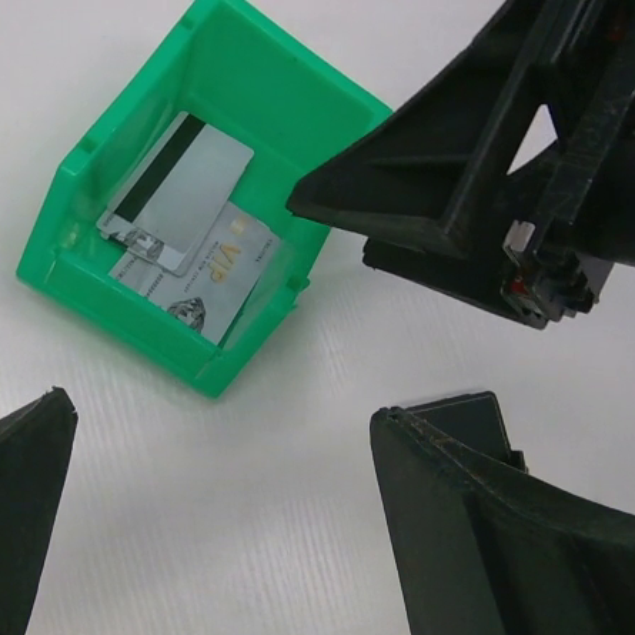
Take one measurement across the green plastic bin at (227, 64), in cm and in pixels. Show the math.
Real span ≈ 18.2 cm
Edges: (114, 336), (297, 43)
Span in pixels = sqrt((297 - 114)^2 + (336 - 43)^2) = 345 px
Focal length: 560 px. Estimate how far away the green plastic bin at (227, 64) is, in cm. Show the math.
Depth = focal length * real span / span in pixels = 560 * 18.2 / 345 = 29.5 cm
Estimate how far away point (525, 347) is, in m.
0.398
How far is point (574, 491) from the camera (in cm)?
38.5
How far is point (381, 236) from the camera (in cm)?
18.5
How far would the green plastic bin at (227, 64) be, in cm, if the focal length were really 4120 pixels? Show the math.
Depth = focal length * real span / span in pixels = 4120 * 18.2 / 345 = 217.3 cm
